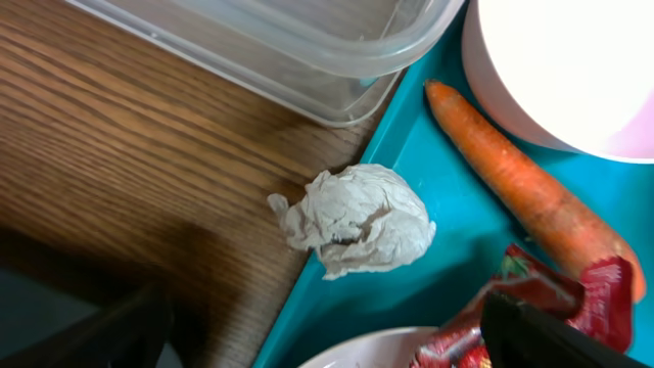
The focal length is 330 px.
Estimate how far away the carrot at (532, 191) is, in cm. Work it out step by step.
Actual size ≈ 2.2 cm
Edge pixels: (514, 213), (548, 174)
Apparent size = √((548 - 514)² + (213 - 174)²) = 52 px
Distance = focal length · actual size / apparent size = 330 · 2.2 / 52 = 14.0 cm
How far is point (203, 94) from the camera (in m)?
0.168
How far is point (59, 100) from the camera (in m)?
0.168
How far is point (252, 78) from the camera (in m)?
0.155
